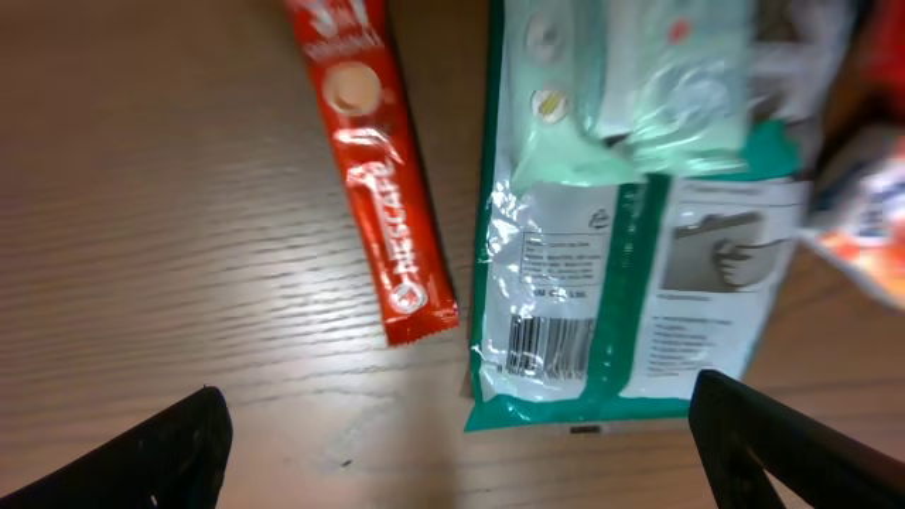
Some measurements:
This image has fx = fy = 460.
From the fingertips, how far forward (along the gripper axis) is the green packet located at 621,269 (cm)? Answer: Around 9.9 cm to go.
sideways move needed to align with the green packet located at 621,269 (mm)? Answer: 71 mm right, more or less.
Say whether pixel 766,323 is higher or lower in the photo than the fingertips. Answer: In the photo, pixel 766,323 appears higher than the fingertips.
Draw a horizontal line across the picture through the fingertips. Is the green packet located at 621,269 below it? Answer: No.
